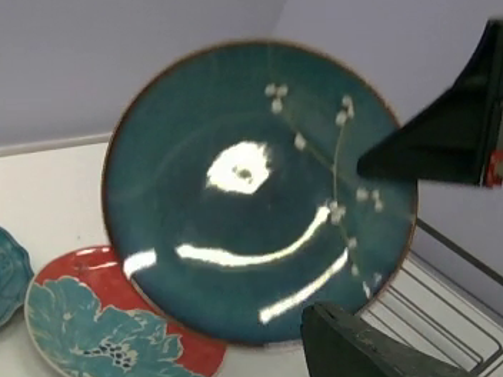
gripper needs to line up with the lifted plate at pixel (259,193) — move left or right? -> right
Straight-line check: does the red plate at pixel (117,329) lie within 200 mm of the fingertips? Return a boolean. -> false
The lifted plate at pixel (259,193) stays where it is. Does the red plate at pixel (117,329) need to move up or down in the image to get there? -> up
